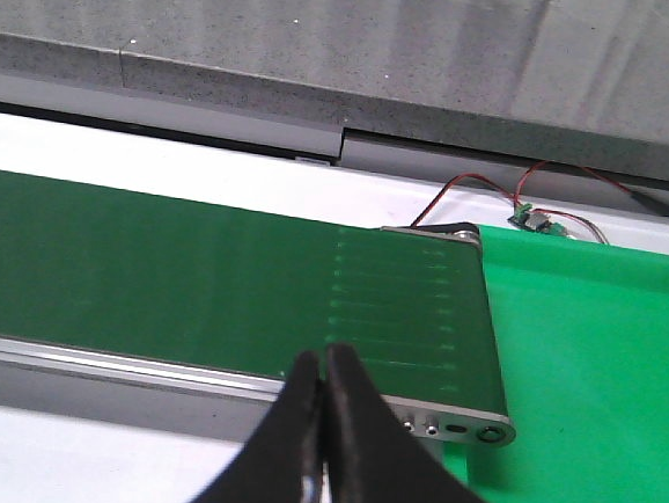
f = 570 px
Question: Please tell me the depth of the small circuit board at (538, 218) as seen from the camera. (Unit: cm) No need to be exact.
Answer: 58cm.

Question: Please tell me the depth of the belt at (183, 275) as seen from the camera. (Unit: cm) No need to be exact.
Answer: 37cm.

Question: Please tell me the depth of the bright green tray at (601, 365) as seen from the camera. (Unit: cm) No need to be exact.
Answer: 45cm.

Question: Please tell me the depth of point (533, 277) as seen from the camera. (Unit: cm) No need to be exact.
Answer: 52cm.

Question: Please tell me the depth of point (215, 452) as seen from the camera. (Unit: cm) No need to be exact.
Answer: 36cm.

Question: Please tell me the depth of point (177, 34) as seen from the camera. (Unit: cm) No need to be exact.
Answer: 59cm.

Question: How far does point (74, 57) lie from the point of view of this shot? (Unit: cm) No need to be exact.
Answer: 55cm.

